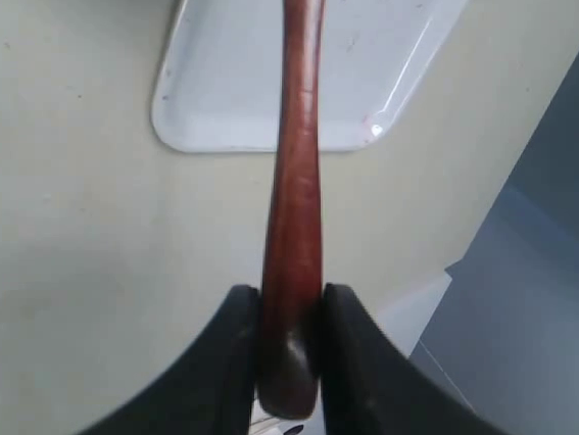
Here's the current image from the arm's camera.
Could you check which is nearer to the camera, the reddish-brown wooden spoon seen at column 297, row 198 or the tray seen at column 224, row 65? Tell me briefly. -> The reddish-brown wooden spoon, I think.
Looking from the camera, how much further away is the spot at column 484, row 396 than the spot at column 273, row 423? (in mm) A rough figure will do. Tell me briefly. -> Approximately 695 mm.
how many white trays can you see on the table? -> There is one white tray.
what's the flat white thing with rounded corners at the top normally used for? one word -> Serving
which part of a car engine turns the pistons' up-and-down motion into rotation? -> The crankshaft
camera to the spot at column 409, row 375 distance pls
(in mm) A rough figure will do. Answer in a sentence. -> It's roughly 81 mm from the lens.
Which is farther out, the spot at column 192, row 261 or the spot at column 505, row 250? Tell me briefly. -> Probably the spot at column 505, row 250.
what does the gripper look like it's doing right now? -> Moving a reddish-brown wooden utensil
